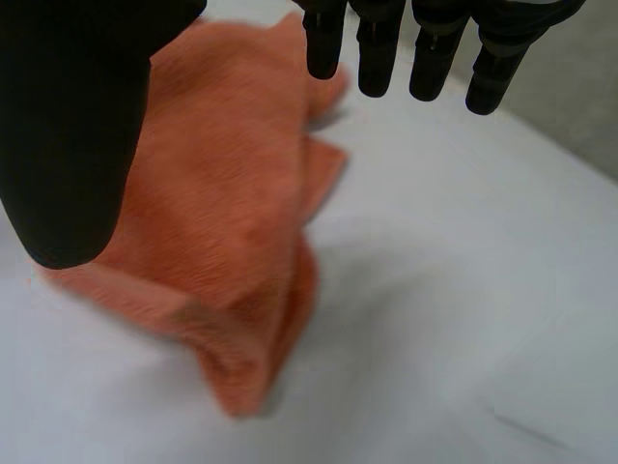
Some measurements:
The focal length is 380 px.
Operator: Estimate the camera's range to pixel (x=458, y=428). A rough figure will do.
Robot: about 20 cm
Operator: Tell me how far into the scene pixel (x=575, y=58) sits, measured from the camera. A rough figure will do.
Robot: about 59 cm
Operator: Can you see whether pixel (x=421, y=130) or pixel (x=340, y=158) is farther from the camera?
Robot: pixel (x=421, y=130)
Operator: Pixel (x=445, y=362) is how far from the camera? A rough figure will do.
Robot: about 23 cm
